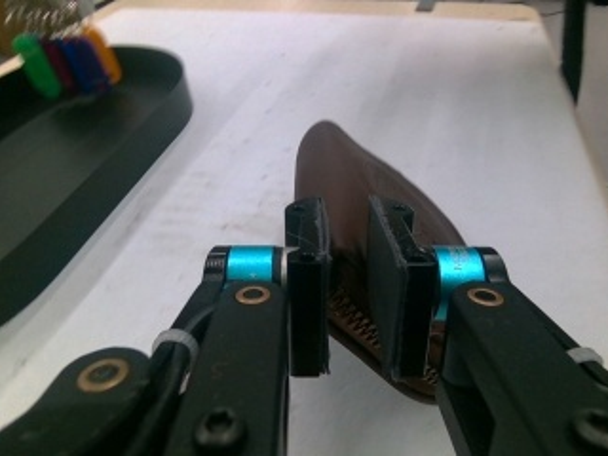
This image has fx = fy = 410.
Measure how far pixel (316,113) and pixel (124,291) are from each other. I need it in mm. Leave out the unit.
190
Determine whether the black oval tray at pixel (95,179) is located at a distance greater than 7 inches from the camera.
yes
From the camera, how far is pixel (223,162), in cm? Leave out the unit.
28
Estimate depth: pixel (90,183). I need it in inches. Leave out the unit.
9
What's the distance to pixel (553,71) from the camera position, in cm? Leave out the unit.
35
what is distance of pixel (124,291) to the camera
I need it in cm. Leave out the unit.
21
